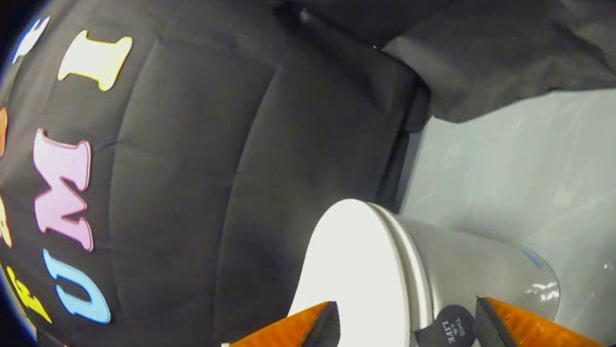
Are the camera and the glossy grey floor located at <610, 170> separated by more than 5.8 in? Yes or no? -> yes
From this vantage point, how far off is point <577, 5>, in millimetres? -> Around 288 mm.
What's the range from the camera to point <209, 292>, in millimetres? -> The camera is 777 mm from point <209, 292>.
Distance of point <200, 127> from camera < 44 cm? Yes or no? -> no
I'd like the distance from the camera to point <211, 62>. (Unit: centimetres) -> I'd say 63.4 cm.
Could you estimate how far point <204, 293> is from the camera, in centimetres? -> It's about 77.4 cm away.
